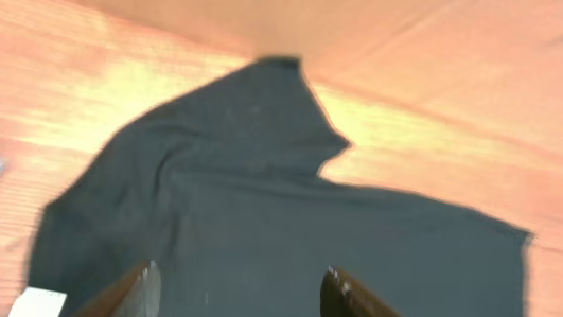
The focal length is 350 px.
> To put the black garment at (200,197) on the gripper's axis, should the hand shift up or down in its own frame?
down
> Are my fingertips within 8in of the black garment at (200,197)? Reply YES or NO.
NO
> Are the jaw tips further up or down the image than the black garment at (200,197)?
down
